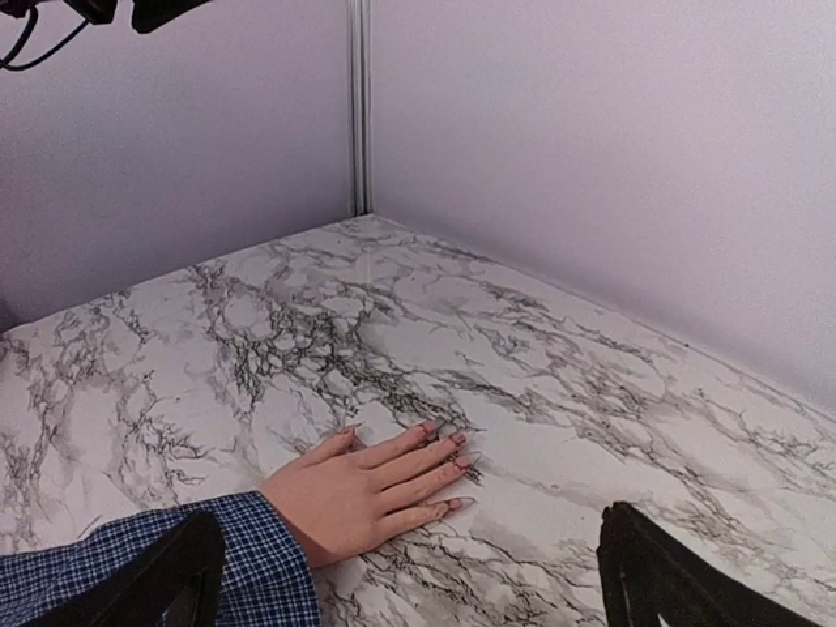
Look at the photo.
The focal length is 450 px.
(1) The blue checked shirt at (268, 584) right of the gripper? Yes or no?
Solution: no
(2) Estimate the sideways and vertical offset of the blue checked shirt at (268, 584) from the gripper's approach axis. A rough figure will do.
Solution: Move the gripper 7 cm left and 12 cm down.
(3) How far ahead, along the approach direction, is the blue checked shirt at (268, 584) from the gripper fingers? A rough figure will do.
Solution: 5 cm ahead.
